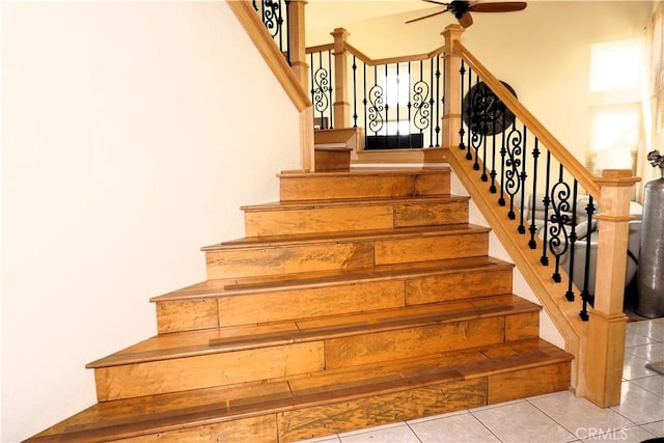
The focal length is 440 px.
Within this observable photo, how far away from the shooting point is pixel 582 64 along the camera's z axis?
625 centimetres

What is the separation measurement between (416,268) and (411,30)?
17.6 feet

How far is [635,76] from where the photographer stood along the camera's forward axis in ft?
19.8

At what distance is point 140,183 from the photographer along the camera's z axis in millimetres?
2076

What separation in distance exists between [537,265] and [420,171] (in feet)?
3.82

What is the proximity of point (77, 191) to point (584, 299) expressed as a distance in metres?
2.38

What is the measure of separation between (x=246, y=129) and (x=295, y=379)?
5.13 feet

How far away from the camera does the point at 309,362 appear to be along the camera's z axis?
6.81 ft

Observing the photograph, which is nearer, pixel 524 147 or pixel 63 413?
pixel 63 413

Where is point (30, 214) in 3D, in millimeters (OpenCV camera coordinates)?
(-1101, -27, 1620)

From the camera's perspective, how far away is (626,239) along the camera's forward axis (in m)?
2.03

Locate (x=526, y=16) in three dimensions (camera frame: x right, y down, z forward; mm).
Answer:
(2792, -2949, 6367)

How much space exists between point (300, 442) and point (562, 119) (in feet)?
20.1

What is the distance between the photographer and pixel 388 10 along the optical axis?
6.79 meters

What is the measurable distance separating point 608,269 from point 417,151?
2.26 metres

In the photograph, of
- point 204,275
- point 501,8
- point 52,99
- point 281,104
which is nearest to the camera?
point 52,99

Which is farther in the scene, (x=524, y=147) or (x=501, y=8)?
(x=501, y=8)

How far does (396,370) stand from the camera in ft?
6.86

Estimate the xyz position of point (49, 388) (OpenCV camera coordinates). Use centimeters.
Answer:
(-109, 65, 171)

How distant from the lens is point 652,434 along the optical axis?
1863mm

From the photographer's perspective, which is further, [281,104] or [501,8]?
[501,8]

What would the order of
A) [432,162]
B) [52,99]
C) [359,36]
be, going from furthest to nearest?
[359,36], [432,162], [52,99]

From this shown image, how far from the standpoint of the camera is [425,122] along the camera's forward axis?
21.7 ft
